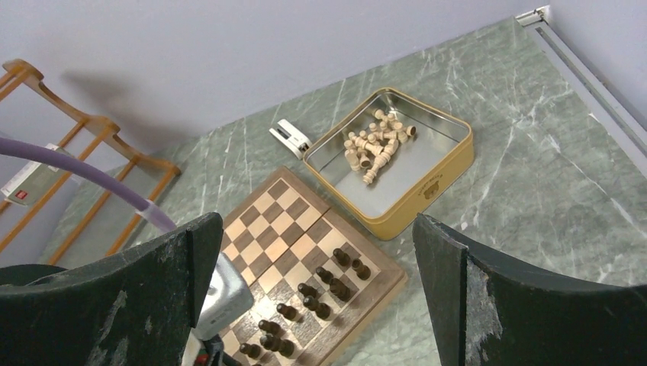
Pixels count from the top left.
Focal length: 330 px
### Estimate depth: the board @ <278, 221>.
About 0.498 m.

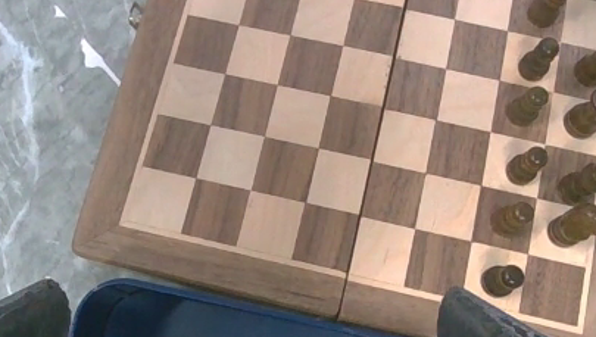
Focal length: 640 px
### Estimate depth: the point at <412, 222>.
About 0.331 m.

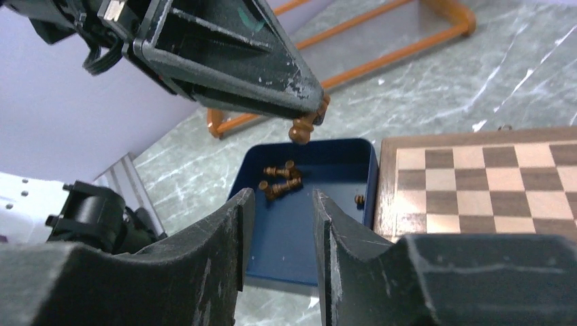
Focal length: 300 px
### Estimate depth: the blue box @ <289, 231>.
About 0.391 m.

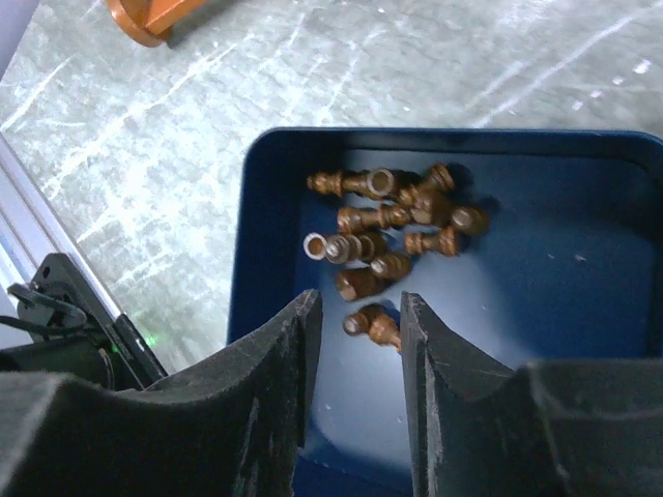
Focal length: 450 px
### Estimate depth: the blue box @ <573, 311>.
About 0.198 m.

